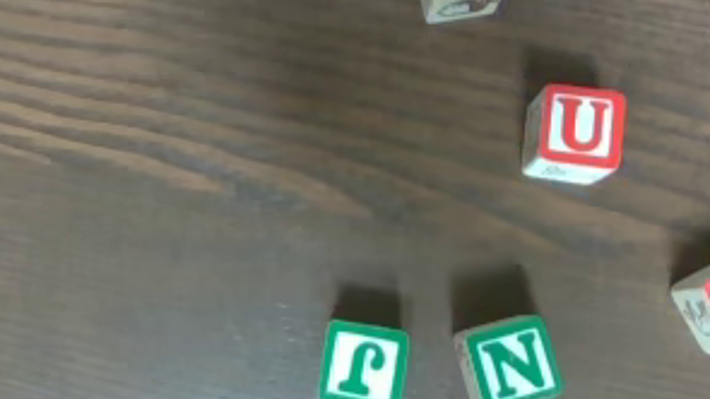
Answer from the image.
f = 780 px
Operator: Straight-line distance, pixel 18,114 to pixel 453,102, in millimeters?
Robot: Pixel 18,114 and pixel 453,102 sit about 190 millimetres from each other.
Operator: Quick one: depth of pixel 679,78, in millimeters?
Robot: In this image, the depth of pixel 679,78 is roughly 340 millimetres.
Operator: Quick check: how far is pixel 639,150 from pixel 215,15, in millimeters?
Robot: The vector from pixel 639,150 to pixel 215,15 has a length of 189 millimetres.
